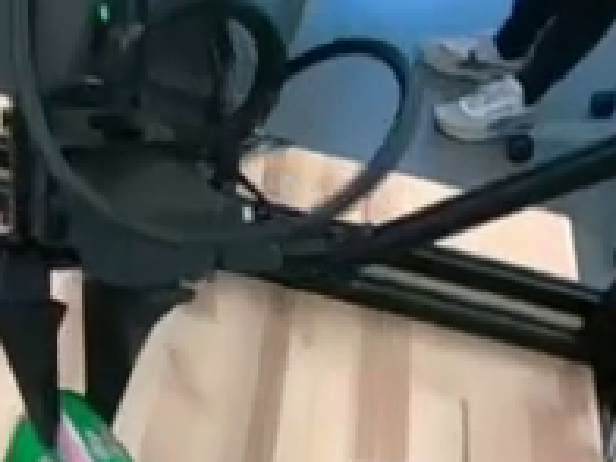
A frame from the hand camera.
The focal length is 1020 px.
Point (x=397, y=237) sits 85 cm from the camera.
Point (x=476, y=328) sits 89 cm from the camera.
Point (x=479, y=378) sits 85 cm from the camera.
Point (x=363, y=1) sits 337 cm from the camera.
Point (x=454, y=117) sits 290 cm from the camera.
